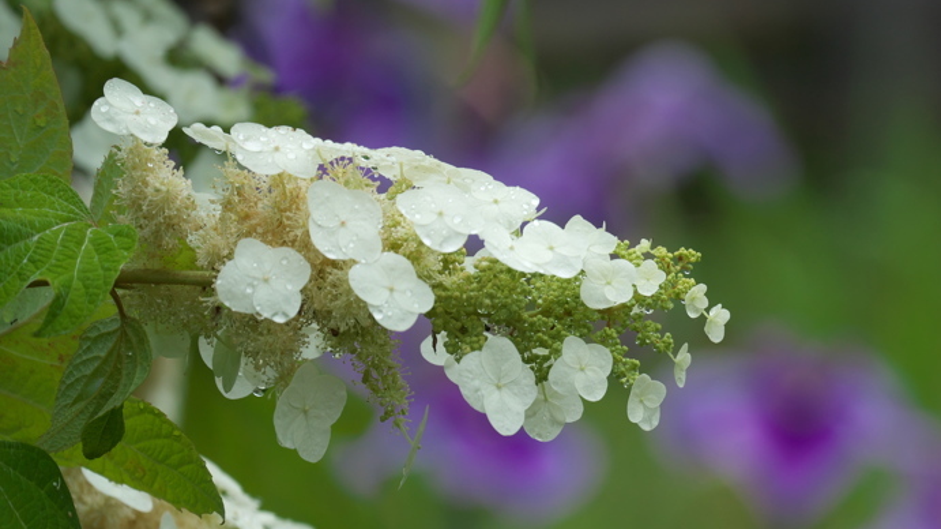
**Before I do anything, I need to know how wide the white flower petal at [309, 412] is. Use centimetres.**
2.8 cm

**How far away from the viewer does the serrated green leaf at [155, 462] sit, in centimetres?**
60.8 cm

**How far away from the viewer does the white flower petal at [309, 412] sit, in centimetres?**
59.6 cm

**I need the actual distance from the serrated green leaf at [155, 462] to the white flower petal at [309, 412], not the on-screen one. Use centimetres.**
5.9 cm

